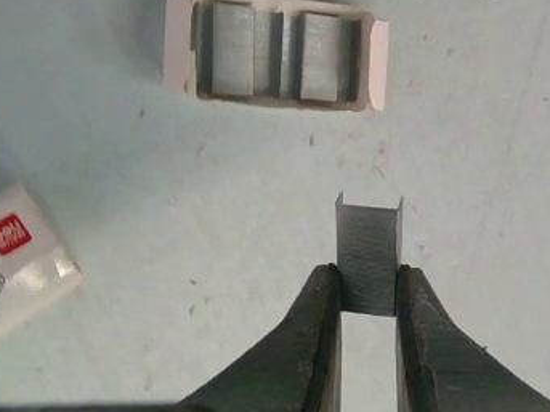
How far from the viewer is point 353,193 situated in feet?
0.761

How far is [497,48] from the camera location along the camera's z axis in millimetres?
241

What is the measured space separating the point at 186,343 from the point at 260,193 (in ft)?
0.172

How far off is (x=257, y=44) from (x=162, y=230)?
6.3cm

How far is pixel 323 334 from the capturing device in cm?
10.2

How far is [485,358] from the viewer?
90 millimetres

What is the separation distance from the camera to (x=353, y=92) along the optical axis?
216 mm

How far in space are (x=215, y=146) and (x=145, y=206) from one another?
0.090 feet

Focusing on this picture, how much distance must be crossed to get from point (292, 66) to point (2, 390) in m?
0.126

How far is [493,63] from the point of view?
0.792 feet

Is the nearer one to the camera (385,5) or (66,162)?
(66,162)

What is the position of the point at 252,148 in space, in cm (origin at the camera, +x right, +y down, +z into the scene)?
(-0.6, -1.8, 22.0)

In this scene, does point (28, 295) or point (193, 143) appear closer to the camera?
point (28, 295)

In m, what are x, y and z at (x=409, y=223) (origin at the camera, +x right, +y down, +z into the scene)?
(0.048, 0.006, 0.240)

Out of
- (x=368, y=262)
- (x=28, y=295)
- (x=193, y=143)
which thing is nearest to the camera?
(x=368, y=262)

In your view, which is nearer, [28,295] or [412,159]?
[28,295]

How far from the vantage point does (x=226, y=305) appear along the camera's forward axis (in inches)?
8.81

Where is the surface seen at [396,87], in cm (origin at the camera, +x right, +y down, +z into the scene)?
(4.2, -4.1, 23.2)

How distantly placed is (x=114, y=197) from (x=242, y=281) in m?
0.047

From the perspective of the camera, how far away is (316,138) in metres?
0.226

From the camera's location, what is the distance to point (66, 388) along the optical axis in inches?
8.39

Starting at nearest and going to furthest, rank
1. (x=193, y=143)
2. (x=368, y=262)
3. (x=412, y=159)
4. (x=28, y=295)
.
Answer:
(x=368, y=262), (x=28, y=295), (x=193, y=143), (x=412, y=159)

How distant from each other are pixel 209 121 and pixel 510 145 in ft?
0.369
